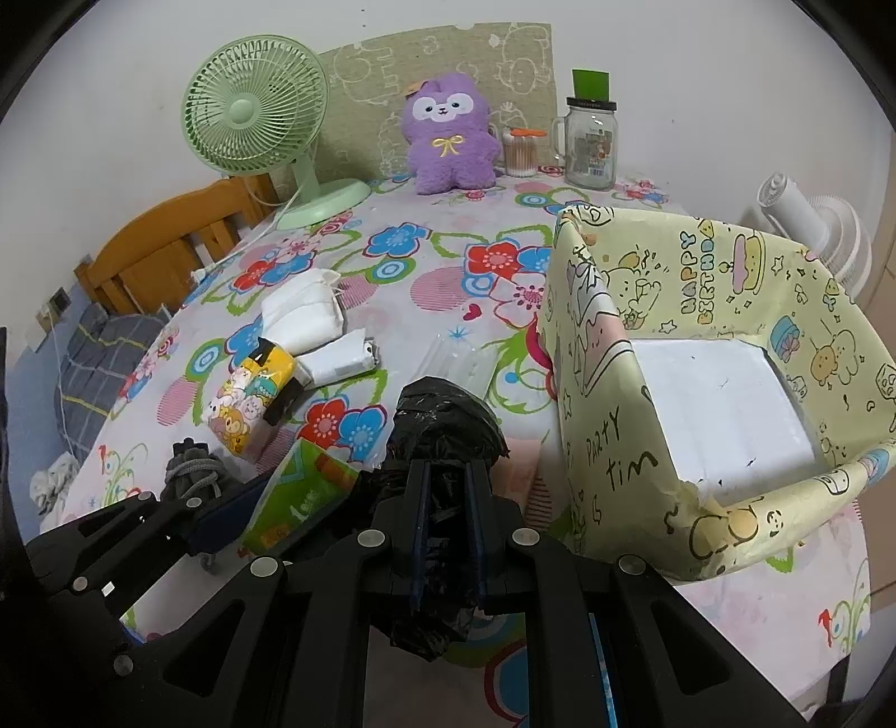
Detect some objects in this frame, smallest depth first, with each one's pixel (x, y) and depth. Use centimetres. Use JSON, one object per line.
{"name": "yellow cartoon tissue pack", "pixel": [246, 413], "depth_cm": 18.6}
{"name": "glass mason jar", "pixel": [588, 157], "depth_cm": 37.2}
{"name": "white face mask", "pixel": [456, 105], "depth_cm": 38.3}
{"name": "purple plush toy", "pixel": [445, 122], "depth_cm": 38.6}
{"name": "cotton swab container", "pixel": [519, 145], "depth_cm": 42.5}

